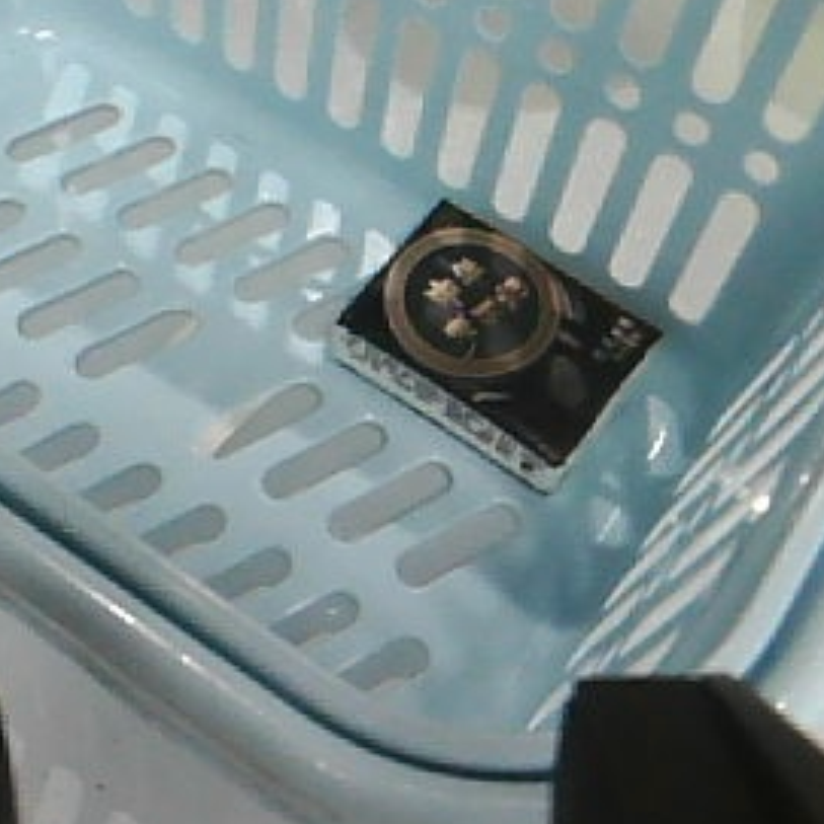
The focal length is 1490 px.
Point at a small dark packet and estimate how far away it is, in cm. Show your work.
Pixel: (472, 329)
Opposite edges: (384, 271), (601, 411)
Apparent span = √((601 − 384)² + (411 − 271)²) = 258 px
Physical span ≈ 7.1 cm
Distance = focal length × physical span ÷ apparent span = 1490 × 7.1 ÷ 258 = 41.0 cm
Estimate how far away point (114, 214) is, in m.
0.453
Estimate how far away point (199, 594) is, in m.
0.211
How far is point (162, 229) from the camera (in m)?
0.451
